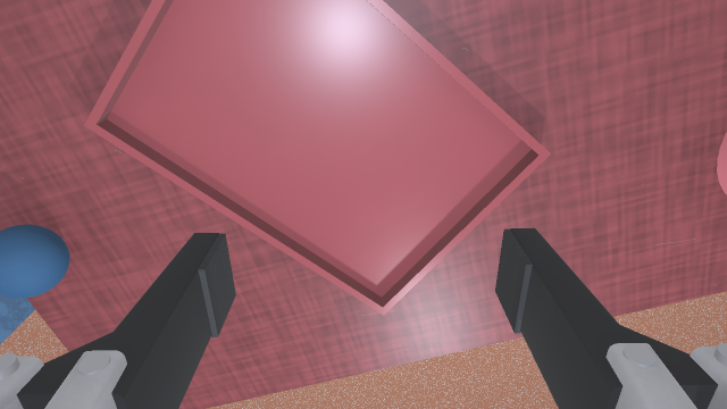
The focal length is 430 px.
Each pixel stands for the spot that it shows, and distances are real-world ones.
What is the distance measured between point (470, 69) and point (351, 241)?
0.12 m

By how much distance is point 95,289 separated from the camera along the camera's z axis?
28.7cm

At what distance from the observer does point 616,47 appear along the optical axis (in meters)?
0.23

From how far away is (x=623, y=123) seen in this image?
0.25 m

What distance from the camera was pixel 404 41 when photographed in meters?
0.22

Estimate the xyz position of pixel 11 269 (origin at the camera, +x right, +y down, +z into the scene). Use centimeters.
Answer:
(-18.9, 3.5, 23.2)

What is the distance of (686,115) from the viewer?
24.5 cm

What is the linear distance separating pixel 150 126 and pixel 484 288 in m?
0.23

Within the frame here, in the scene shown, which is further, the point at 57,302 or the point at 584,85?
the point at 57,302

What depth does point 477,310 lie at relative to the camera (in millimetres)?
303

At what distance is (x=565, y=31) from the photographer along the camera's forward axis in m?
0.22

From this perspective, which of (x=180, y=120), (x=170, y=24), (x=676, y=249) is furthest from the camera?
(x=676, y=249)

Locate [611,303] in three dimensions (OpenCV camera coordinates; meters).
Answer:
(0.175, 0.070, 0.304)

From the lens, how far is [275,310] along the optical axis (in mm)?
299

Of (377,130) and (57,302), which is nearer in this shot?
(377,130)

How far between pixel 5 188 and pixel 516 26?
30.4cm

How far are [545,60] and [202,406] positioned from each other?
1.124 feet
